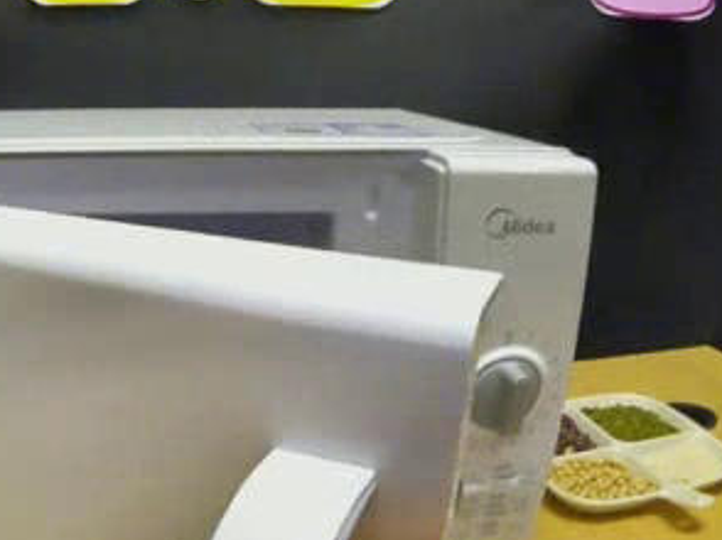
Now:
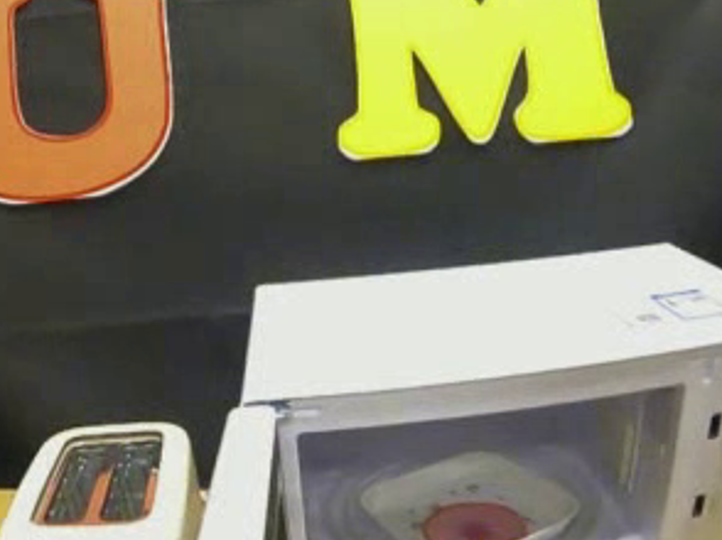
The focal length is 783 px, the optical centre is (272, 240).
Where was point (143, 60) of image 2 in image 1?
out of view
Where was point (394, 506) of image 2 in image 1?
out of view
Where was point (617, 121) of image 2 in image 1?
out of view
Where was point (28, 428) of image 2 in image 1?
out of view
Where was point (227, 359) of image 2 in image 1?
out of view
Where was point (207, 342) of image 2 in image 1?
out of view
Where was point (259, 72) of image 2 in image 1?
out of view
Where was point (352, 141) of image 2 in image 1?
out of view
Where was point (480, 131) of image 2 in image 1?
out of view
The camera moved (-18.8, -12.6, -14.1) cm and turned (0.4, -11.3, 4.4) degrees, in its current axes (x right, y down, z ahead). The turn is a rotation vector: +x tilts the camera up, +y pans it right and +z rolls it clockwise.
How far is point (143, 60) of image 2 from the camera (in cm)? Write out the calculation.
Same point in image 1: out of view, so can't triangulate
Estimated depth ≈ 82.1 cm
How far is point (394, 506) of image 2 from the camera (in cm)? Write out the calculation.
Same point in image 1: out of view, so can't triangulate
Estimated depth ≈ 63.0 cm
